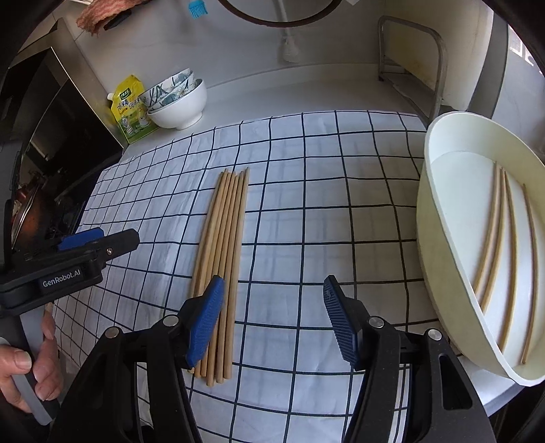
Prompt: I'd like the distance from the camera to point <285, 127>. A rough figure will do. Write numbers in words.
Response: two hundred sixty-four millimetres

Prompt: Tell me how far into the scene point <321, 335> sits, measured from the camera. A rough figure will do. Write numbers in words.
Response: one hundred fifty-two millimetres

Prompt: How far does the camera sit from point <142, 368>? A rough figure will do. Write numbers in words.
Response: one hundred sixty-one millimetres

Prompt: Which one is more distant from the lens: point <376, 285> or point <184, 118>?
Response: point <184, 118>

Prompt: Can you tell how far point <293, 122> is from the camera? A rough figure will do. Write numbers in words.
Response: two hundred sixty millimetres

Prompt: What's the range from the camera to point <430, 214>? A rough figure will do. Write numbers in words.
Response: one hundred eleven millimetres

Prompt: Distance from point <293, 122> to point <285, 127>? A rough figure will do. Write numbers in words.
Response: fourteen millimetres

